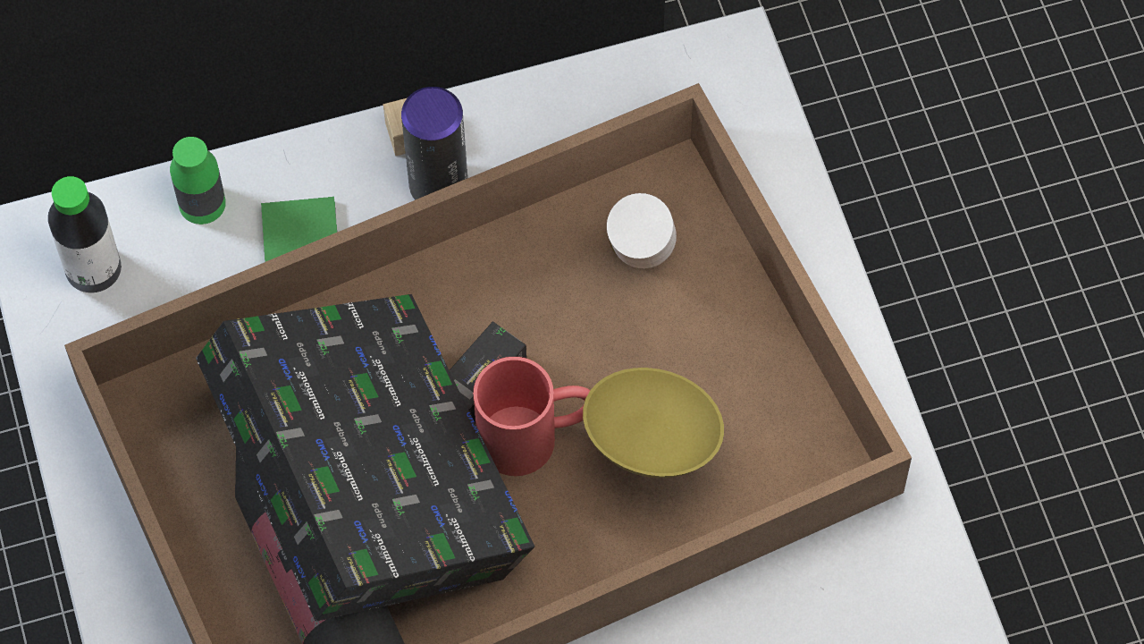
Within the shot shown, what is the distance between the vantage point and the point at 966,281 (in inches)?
134.27

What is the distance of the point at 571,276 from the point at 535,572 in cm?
28.2

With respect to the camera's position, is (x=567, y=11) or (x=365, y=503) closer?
(x=365, y=503)

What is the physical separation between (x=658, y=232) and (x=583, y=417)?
0.612 feet

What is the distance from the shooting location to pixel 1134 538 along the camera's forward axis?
3.273m

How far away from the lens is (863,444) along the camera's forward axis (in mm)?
2635

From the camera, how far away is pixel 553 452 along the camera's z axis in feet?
8.652

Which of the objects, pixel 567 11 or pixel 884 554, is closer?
pixel 884 554

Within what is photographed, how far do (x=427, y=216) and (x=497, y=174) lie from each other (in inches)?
2.79

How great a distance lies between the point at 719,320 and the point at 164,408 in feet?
1.606

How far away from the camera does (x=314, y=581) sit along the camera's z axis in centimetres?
245.8

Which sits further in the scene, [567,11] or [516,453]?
[567,11]

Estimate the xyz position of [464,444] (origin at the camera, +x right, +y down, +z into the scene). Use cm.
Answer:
(-9.0, 10.3, 256.9)

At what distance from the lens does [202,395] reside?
8.736 ft

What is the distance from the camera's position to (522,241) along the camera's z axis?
107.39 inches

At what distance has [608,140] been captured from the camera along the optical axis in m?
2.706

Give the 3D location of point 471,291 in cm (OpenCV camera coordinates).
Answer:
(-8.9, -2.7, 270.6)

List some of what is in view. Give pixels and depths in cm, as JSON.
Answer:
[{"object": "mug", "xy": [520, 413], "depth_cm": 264.9}, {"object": "bottle", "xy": [197, 182], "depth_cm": 267.8}]
